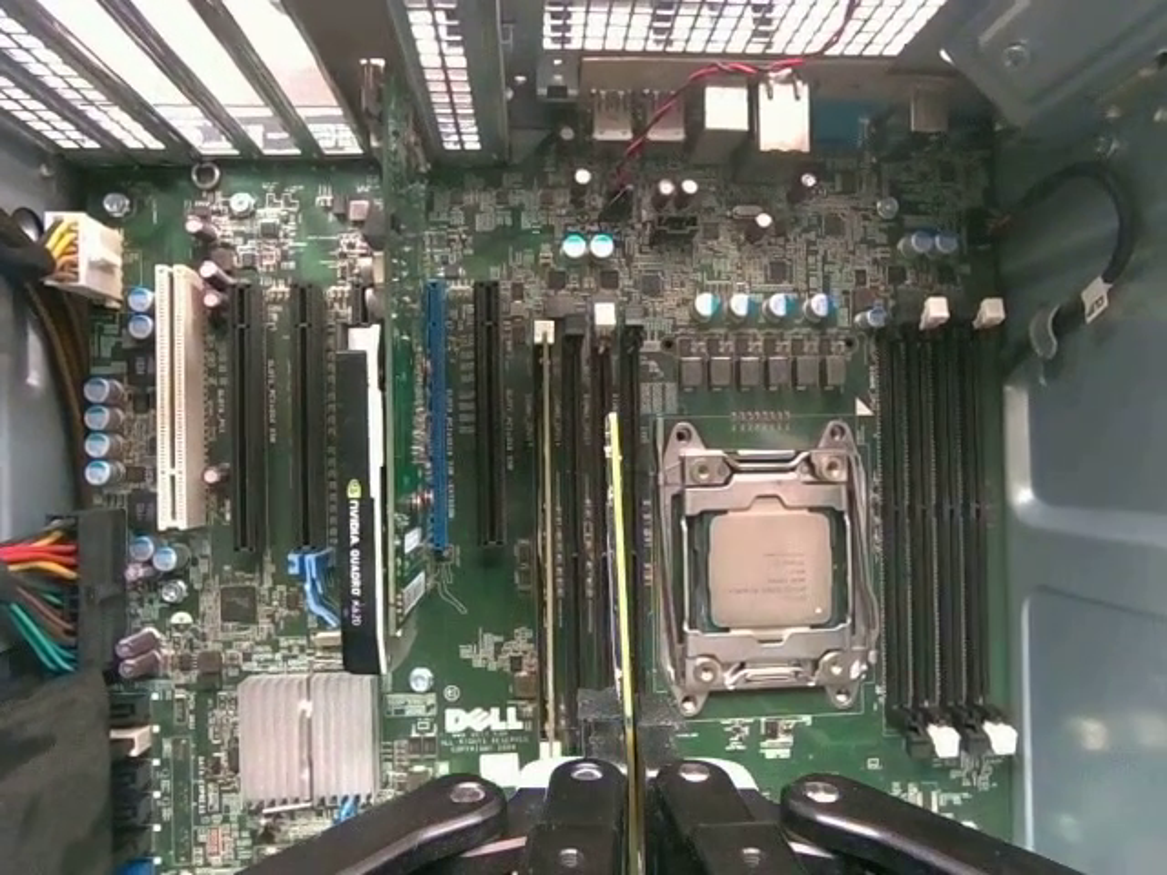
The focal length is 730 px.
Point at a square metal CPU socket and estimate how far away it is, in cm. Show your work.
Pixel: (772, 578)
Edges: (770, 502), (770, 627)
Span in pixels = 627 - 502 = 125 px
True span: about 4.3 cm
Depth = focal length * true span / span in pixels = 730 * 4.3 / 125 = 25.1 cm
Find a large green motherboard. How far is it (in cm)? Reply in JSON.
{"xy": [755, 378], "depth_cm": 25.1}
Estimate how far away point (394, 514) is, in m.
0.18
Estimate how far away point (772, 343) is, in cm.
25.7
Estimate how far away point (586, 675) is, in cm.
24.9
